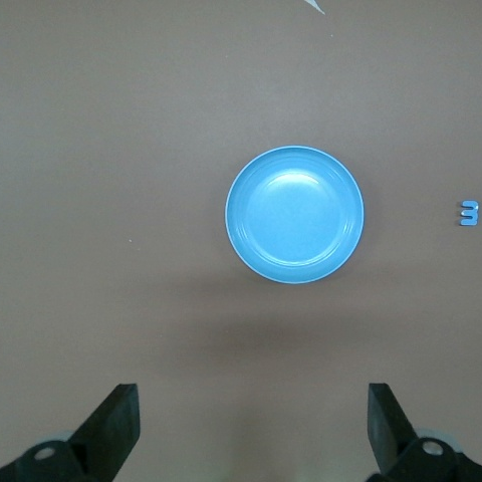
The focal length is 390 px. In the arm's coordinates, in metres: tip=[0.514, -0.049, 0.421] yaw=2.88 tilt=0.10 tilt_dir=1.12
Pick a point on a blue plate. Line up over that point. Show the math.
Blue plate: pixel (294, 203)
Going straight down, the gripper lands at: (277, 234)
Error right in the image ≈ 0.026 m
Error up in the image ≈ 0.045 m
Image right, in the arm's axes = (cos(yaw), sin(yaw)) = (cos(2.88), sin(2.88)) = (-0.966, 0.259)
Image up, in the arm's axes = (-sin(yaw), cos(yaw)) = (-0.259, -0.966)
Move = error right * image right + error up * image up = 0.026 * (-0.966, 0.259) + 0.045 * (-0.259, -0.966) = (-0.037, -0.037) m
Goal = tip + move = (0.514, -0.049) + (-0.037, -0.037) = (0.477, -0.086) m
Distance to move = sqrt((-0.037)^2 + (-0.037)^2) = 0.052 m
Lined up before moving (within 0.02 m)? 0.052 >= 0.02, so no
